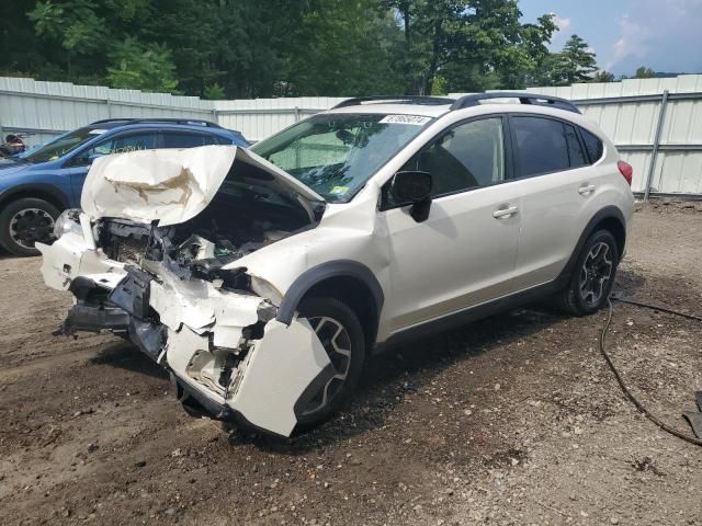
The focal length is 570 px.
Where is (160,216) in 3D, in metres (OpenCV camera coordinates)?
(-1.10, -0.27, 3.31)

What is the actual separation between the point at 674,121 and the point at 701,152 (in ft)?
2.78

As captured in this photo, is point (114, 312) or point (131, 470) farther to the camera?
point (114, 312)

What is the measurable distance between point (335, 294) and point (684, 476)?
6.94ft

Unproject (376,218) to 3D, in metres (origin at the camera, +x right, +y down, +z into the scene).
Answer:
(0.15, -0.27, 3.42)

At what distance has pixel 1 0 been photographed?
18.2m

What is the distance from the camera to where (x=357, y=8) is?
35062 millimetres

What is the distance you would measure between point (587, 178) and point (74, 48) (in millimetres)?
18445

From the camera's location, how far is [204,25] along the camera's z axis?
76.9 feet

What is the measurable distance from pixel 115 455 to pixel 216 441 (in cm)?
53

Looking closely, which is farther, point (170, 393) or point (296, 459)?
point (170, 393)

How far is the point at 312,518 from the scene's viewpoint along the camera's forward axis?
2.62 m

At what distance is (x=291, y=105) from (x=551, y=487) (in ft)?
47.8

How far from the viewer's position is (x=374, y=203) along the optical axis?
3428mm

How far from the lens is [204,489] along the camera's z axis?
2.79m

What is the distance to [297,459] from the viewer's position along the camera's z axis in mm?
3059

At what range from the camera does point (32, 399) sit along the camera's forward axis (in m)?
3.63

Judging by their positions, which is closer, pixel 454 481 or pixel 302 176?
pixel 454 481

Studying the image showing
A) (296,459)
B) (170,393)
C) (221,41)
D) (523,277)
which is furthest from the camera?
(221,41)

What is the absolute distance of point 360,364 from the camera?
3.43 metres

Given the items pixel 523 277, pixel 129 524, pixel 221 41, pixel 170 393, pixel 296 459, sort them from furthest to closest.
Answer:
pixel 221 41, pixel 523 277, pixel 170 393, pixel 296 459, pixel 129 524

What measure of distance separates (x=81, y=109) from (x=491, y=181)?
39.1ft

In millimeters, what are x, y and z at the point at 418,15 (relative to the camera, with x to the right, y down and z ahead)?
(3905, -14320, 33125)
